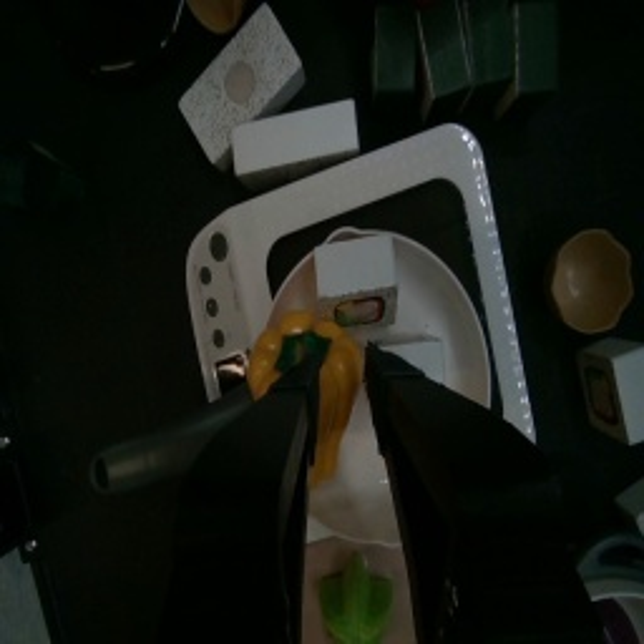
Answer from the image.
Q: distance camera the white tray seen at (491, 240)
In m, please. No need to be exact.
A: Approx. 0.22 m
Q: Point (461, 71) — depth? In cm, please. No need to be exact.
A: Approx. 22 cm
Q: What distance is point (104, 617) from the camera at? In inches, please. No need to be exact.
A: Approx. 11 in
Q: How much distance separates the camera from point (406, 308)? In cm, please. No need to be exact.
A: Approx. 22 cm
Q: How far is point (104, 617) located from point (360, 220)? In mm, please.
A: Approx. 273 mm
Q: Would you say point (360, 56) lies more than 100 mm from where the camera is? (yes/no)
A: Yes
